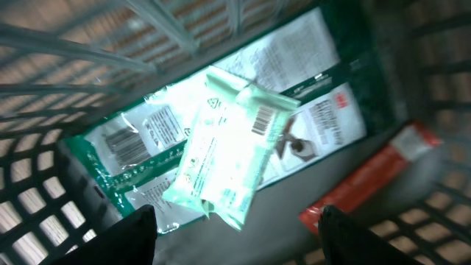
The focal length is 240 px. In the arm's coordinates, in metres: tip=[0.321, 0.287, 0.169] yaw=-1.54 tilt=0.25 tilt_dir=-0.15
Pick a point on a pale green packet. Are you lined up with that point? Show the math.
Pale green packet: at (238, 128)
Where the gripper would land: (230, 141)
Gap right in the image ≈ 0.007 m
Gap up in the image ≈ 0.013 m
Image right, in the arm's axes = (cos(yaw), sin(yaw)) = (cos(-1.54), sin(-1.54)) = (0.031, -1.000)
Image up, in the arm's axes = (-sin(yaw), cos(yaw)) = (1.000, 0.031)
Move = gap right · image right + gap up · image up = 0.007 · (0.031, -1.000) + 0.013 · (1.000, 0.031) = (0.013, -0.007) m
New position = tip + move = (0.321, 0.287) + (0.013, -0.007) = (0.334, 0.280) m
Length of the move = √(0.013² + (-0.007)²) = 0.015 m
Lined up (within 0.02 m)? 0.015 < 0.02, so yes
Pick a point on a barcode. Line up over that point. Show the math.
Barcode: at (266, 113)
Where the gripper would land: (230, 141)
Gap right in the image ≈ 0.032 m
Gap up in the image ≈ 0.025 m
Image right, in the arm's axes = (cos(yaw), sin(yaw)) = (cos(-1.54), sin(-1.54)) = (0.031, -1.000)
Image up, in the arm's axes = (-sin(yaw), cos(yaw)) = (1.000, 0.031)
Move = gap right · image right + gap up · image up = 0.032 · (0.031, -1.000) + 0.025 · (1.000, 0.031) = (0.026, -0.031) m
New position = tip + move = (0.321, 0.287) + (0.026, -0.031) = (0.347, 0.256) m
Length of the move = √(0.026² + (-0.031)²) = 0.040 m
Lined up before the move (within 0.02 m)? 0.040 ≥ 0.02, so no
